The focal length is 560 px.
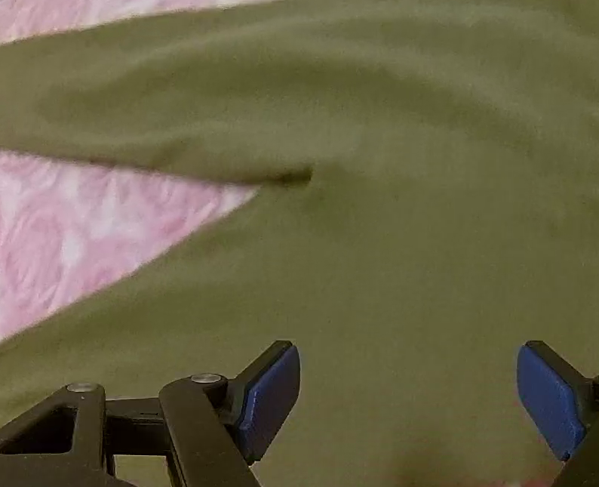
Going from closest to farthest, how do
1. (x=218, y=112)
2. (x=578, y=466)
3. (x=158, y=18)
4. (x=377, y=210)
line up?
(x=578, y=466), (x=377, y=210), (x=218, y=112), (x=158, y=18)

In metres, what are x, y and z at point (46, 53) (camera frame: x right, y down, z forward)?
(-0.281, -0.197, 0.544)

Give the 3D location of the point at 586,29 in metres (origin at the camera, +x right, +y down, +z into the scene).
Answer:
(0.203, -0.156, 0.351)

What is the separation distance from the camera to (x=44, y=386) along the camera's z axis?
40.3 centimetres

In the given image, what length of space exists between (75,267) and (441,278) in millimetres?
289

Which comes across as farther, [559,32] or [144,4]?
[144,4]

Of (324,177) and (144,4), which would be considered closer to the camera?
(324,177)

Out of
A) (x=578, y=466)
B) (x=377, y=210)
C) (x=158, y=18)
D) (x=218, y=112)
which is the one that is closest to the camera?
(x=578, y=466)

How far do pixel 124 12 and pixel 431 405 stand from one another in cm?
46.6

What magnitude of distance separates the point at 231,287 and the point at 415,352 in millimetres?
127

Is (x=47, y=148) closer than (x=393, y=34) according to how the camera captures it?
No

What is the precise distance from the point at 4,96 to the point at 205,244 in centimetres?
34.0

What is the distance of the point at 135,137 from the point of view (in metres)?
0.454

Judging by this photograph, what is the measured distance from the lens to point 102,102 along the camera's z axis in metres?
0.481

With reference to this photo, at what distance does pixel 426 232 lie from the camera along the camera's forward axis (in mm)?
345

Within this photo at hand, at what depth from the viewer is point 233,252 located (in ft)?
1.248

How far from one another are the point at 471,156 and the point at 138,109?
28.0 centimetres

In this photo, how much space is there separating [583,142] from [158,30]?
15.03 inches

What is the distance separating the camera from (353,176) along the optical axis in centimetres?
36.6

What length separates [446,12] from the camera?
0.395 m

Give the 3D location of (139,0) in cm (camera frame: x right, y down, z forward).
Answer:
(-17.2, -24.1, 52.5)

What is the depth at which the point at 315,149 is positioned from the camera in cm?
37.9

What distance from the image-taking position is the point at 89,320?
40.5 centimetres
